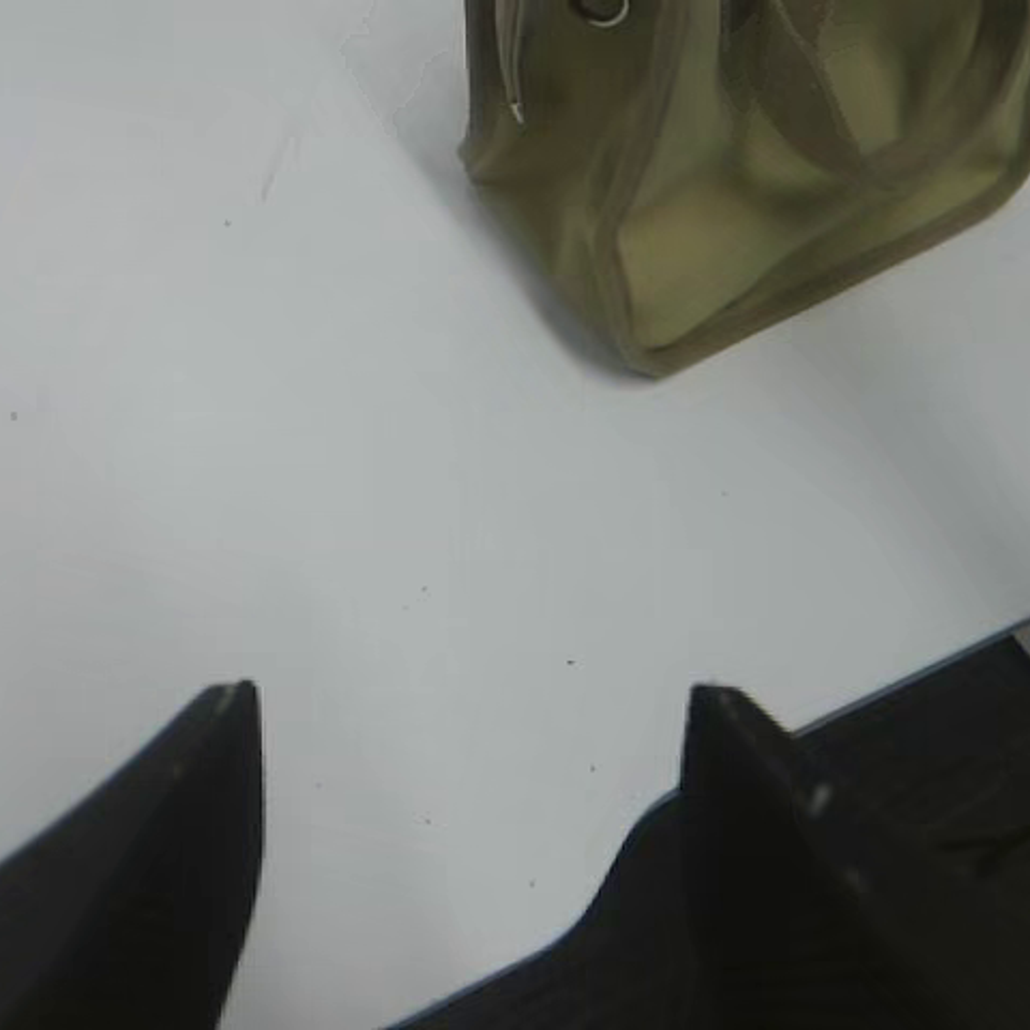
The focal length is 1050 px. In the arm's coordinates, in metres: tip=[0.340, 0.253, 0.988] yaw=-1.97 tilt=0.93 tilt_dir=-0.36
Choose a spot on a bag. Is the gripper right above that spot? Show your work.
Bag: at (771, 172)
Spot straight below the gripper: (490, 995)
Offset right in the picture ≈ 0.108 m
Offset up in the picture ≈ 0.269 m
Picture right, in the arm's axes = (cos(yaw), sin(yaw)) = (cos(-1.97), sin(-1.97)) = (-0.389, -0.921)
Picture up, in the arm's axes = (-sin(yaw), cos(yaw)) = (0.921, -0.389)
Move = offset right * picture right + offset up * picture up = 0.108 * (-0.389, -0.921) + 0.269 * (0.921, -0.389) = (0.206, -0.204) m
Goal = tip + move = (0.340, 0.253) + (0.206, -0.204) = (0.546, 0.049) m
Distance to move = sqrt(0.206^2 + (-0.204)^2) = 0.290 m
Lined up (within 0.02 m)? 0.290 >= 0.02, so no
